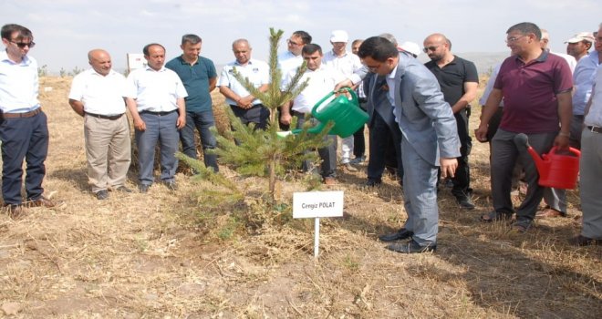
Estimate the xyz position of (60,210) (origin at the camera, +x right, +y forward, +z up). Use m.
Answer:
(-2.44, 5.00, -0.52)

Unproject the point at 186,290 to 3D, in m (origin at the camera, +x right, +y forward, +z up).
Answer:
(-0.78, 3.38, -0.90)

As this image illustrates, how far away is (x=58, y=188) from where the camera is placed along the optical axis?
5.87m

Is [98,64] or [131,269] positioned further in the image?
[98,64]

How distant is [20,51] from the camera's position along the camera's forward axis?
4672 mm

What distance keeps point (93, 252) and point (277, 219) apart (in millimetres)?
1489

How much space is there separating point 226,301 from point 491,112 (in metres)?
3.11

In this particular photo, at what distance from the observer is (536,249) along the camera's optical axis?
403cm

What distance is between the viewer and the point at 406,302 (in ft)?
10.5

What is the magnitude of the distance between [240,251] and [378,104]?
5.91 feet

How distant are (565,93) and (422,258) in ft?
6.13

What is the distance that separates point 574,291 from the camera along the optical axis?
3332 mm

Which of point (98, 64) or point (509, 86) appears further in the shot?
point (98, 64)

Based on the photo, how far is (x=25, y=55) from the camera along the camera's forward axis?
188 inches

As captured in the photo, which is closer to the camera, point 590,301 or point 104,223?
point 590,301

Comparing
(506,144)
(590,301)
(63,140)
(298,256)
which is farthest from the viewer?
(63,140)

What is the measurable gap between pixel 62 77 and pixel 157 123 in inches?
435

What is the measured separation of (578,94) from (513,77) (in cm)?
130

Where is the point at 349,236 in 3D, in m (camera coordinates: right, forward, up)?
(0.42, 4.21, -0.66)

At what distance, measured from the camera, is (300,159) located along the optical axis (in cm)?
404

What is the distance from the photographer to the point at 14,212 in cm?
483

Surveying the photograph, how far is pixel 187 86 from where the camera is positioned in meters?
6.08

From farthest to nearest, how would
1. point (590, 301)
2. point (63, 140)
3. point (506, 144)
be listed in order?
point (63, 140)
point (506, 144)
point (590, 301)
